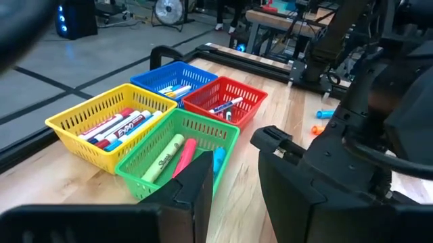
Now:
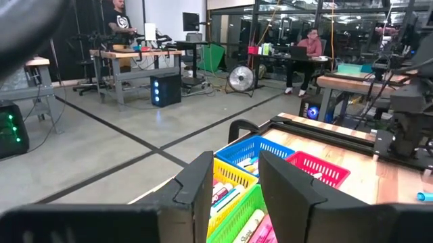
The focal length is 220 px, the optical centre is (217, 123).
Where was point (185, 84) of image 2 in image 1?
[100, 11]
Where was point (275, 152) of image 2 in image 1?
[198, 78]
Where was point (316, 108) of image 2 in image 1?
[244, 45]
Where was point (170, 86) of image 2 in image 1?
[79, 12]
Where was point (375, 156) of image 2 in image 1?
[290, 83]
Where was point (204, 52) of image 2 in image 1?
out of view
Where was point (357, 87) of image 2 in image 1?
[281, 23]
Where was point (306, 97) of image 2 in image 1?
[235, 34]
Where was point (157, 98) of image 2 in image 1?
[64, 28]
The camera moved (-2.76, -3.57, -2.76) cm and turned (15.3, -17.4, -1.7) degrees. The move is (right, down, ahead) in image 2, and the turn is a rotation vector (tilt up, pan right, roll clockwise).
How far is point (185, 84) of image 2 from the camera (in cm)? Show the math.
Match in image 1: (100, 11)
Lens distortion: small
Corrected for the turn = (100, 11) rotated by (-15.3, 17.4, 1.7) degrees = (184, 83)
Shift in x = 184 - 185 = -1 px, too small to triangulate
Depth ≈ 472.6 cm
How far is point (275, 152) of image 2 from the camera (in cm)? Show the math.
Match in image 1: (198, 78)
Lens distortion: small
Corrected for the turn = (198, 78) rotated by (-15.3, 17.4, 1.7) degrees = (266, 138)
Shift in y = 138 - 152 = -14 px
Pixels from centre = 138 - 123 = 15 px
Depth = (focal length · move down - pixels from centre · move ahead) / shift = (220 · (-3.57) - 15 · (-2.76)) / (-14) = (-785.4 - (-41.4)) / (-14) = -744 / (-14) = 53.1 cm
